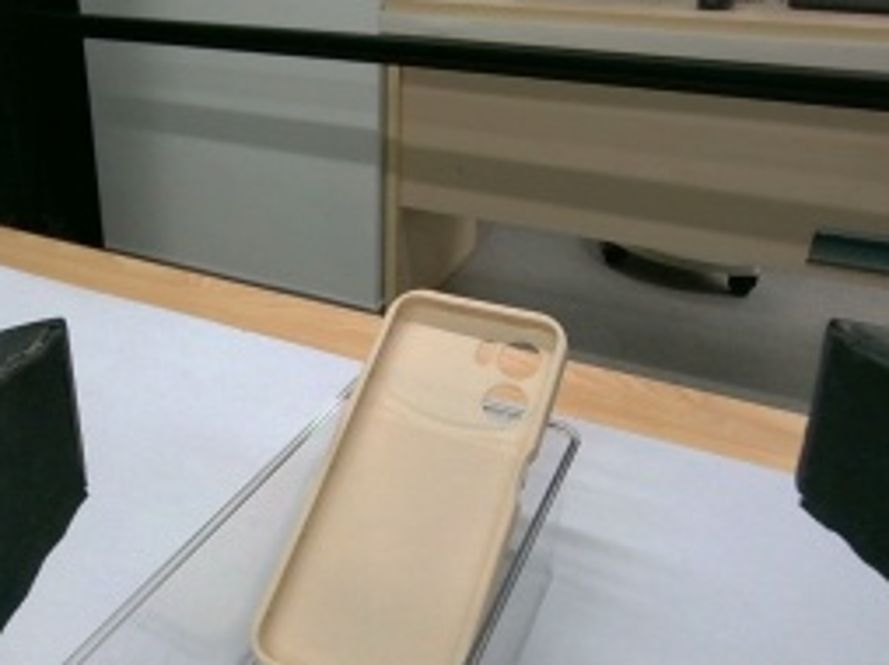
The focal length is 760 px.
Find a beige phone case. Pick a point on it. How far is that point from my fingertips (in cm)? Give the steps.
Where the fingertips would meet: pixel (428, 354), depth ≈ 11.2 cm
Beige phone case: pixel (383, 586), depth ≈ 28.6 cm
Ahead = object depth - fingertip depth = 28.6 - 11.2 = 17.4 cm
Right of the fingertips ≈ -0.3 cm
Down from the fingertips ≈ 10.0 cm
Straight-line distance = √(ahead² + right² + down²) = √(17.4² + (-0.3)² + 10.0²) = 20.1 cm
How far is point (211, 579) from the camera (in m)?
0.269
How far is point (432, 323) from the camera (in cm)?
34.3
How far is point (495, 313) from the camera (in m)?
0.329
